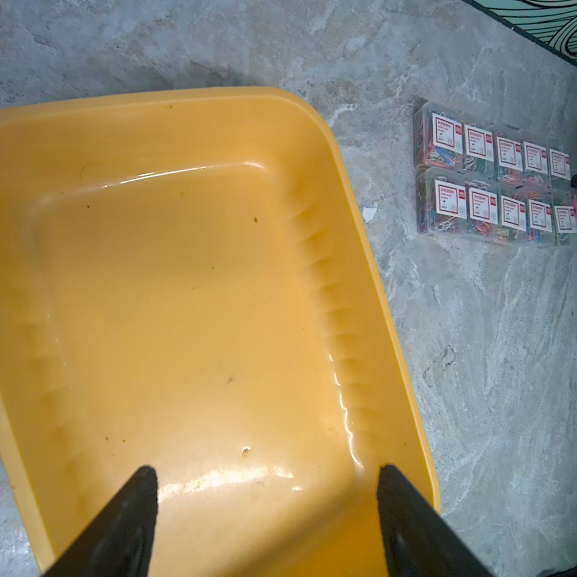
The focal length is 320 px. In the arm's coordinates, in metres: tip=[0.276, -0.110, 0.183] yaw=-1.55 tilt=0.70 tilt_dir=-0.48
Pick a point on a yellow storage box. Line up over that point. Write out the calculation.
Yellow storage box: at (170, 299)
Where the gripper would land: (183, 391)
Error right in the picture ≈ -0.013 m
Error up in the picture ≈ 0.068 m
Picture right, in the arm's axes = (cos(yaw), sin(yaw)) = (cos(-1.55), sin(-1.55)) = (0.021, -1.000)
Picture up, in the arm's axes = (-sin(yaw), cos(yaw)) = (1.000, 0.021)
Move = error right × picture right + error up × picture up = -0.013 × (0.021, -1.000) + 0.068 × (1.000, 0.021) = (0.068, 0.014) m
Goal = tip + move = (0.276, -0.110) + (0.068, 0.014) = (0.344, -0.096) m
Length of the move = √(0.068² + 0.014²) = 0.069 m
Lined up before moving (within 0.02 m)? 0.069 ≥ 0.02, so no
